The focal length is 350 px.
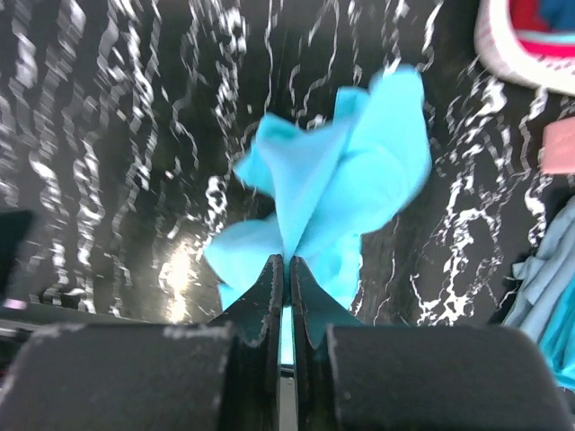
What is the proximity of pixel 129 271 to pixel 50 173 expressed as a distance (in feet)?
0.508

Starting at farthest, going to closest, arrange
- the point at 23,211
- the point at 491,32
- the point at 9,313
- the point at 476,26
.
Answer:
the point at 9,313, the point at 476,26, the point at 491,32, the point at 23,211

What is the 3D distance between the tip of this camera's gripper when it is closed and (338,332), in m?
0.115

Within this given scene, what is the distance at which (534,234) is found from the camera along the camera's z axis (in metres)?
0.430

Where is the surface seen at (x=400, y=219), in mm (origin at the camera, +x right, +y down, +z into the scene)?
(134, 0, 431)

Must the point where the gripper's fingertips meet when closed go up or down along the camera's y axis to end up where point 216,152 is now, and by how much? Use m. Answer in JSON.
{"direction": "up", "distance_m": 0.100}

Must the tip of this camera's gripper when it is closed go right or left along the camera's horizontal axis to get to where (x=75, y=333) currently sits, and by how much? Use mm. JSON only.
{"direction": "left", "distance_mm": 19}

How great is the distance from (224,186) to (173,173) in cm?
6.3

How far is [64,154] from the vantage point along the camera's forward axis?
0.428 metres

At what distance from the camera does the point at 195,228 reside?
438 millimetres

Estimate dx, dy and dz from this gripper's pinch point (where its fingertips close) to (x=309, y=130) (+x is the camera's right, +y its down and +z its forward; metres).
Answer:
(0.024, -0.124, 0.267)

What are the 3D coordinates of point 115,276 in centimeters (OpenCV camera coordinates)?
(-22.6, 7.3, 44.9)

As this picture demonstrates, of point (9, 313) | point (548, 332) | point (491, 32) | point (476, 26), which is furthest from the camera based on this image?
point (9, 313)

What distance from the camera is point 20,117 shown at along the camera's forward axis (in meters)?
0.422

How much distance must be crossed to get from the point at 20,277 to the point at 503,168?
0.624 metres

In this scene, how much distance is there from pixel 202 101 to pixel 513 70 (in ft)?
1.072

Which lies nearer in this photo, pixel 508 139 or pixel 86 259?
pixel 508 139

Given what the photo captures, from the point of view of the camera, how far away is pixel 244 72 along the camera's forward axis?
0.410m

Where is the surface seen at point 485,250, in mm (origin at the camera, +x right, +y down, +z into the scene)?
(242, 39, 434)

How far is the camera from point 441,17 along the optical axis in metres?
0.396

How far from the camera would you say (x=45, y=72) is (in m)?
0.414

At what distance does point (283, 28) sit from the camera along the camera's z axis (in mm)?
402

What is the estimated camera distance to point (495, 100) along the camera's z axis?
0.408m

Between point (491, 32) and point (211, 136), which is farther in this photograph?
point (211, 136)

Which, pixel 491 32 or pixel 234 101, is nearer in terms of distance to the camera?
pixel 491 32

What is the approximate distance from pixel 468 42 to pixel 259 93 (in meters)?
0.248
